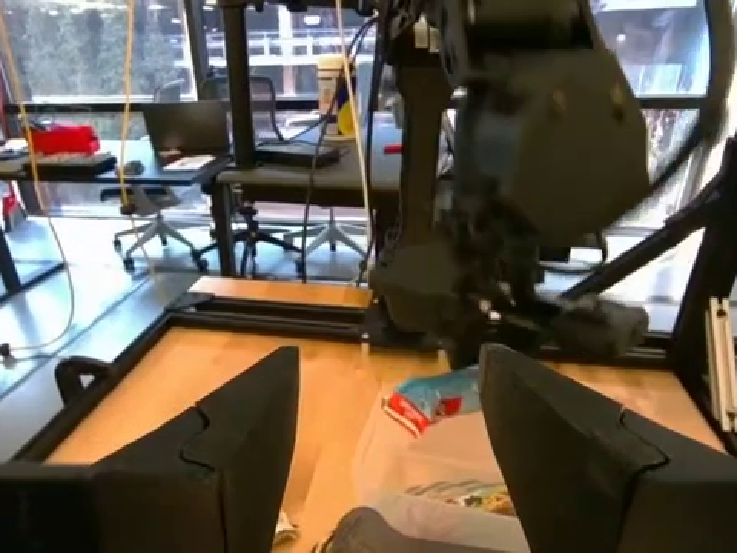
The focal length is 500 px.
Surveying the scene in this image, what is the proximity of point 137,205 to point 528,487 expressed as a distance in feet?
10.761

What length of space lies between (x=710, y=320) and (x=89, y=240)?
3745mm

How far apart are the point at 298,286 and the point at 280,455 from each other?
2.600ft

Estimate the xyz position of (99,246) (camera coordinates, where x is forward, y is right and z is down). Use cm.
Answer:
(333.7, -188.3, -20.9)

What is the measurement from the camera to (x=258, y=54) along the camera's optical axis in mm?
3266

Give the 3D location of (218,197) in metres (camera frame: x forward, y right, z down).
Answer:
(2.372, -0.730, -0.383)

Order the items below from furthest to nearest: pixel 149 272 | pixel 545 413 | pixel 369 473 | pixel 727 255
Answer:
1. pixel 149 272
2. pixel 727 255
3. pixel 369 473
4. pixel 545 413

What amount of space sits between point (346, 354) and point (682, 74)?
3.522 meters

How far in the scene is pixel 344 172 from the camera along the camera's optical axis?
3.428ft

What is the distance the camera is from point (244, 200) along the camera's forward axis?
42.57 inches

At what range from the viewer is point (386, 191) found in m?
0.965

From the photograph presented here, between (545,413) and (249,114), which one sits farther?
(249,114)

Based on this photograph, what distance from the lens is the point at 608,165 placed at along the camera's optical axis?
8.98 inches

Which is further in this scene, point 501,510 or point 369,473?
point 369,473

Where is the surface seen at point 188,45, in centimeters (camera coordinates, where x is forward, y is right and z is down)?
(324.8, -121.1, -154.6)

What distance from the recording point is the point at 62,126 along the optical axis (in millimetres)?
2101

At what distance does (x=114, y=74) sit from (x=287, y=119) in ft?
4.162

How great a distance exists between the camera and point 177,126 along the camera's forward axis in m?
2.243

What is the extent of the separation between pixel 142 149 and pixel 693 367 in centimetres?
240.4

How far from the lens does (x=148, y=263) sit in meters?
3.115

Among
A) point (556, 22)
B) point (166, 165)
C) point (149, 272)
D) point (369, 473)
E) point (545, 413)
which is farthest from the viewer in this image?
point (149, 272)

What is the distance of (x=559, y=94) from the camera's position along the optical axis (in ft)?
0.725

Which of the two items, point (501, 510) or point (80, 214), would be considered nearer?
point (501, 510)
